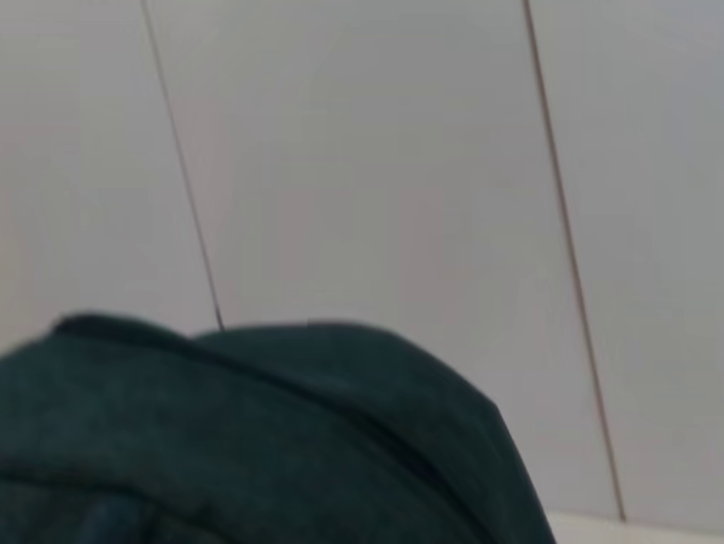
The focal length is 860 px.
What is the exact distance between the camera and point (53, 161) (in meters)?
0.93

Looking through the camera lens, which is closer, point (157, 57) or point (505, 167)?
point (505, 167)

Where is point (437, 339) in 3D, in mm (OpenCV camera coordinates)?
(50, 44, 565)

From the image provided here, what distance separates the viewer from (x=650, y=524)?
47.9 cm

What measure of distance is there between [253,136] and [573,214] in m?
0.29

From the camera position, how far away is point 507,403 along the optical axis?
0.53m

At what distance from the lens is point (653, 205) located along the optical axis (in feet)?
1.45

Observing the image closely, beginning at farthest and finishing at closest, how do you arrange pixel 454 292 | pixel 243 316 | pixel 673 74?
pixel 243 316 > pixel 454 292 > pixel 673 74

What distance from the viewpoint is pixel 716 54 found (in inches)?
16.05

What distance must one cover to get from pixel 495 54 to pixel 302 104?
0.580 feet

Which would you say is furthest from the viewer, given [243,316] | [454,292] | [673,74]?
[243,316]

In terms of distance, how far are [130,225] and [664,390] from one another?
55.5 centimetres

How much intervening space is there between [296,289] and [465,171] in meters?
0.20

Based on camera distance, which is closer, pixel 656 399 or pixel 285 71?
pixel 656 399

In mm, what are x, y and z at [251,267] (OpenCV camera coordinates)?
(-91, -4, 709)

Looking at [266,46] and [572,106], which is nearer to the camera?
[572,106]

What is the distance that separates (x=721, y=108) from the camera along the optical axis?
0.41 metres

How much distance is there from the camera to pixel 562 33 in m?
0.46

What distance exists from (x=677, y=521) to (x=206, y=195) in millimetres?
448

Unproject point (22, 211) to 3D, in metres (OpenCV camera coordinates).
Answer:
(-0.398, -0.071, 1.015)

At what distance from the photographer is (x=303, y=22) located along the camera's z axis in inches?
23.49

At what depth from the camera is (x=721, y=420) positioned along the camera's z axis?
441mm

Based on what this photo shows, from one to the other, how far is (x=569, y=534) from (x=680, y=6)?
0.29 meters
